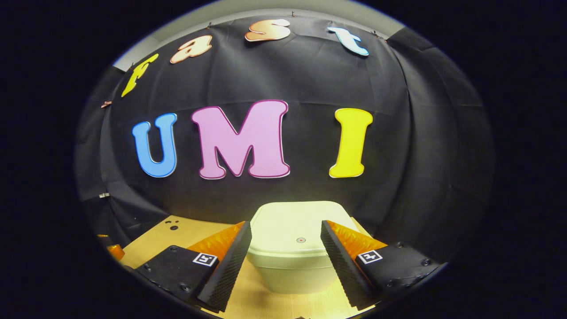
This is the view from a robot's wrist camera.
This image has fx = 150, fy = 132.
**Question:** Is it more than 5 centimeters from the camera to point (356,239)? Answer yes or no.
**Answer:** Yes.

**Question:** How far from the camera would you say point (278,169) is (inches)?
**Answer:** 19.7 inches.

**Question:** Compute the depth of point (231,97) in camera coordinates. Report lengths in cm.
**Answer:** 41.2 centimeters.

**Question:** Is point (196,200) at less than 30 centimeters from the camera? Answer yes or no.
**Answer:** No.

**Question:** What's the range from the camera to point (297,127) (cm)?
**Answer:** 45.7 centimeters.

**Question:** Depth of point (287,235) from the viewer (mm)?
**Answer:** 211 millimeters.

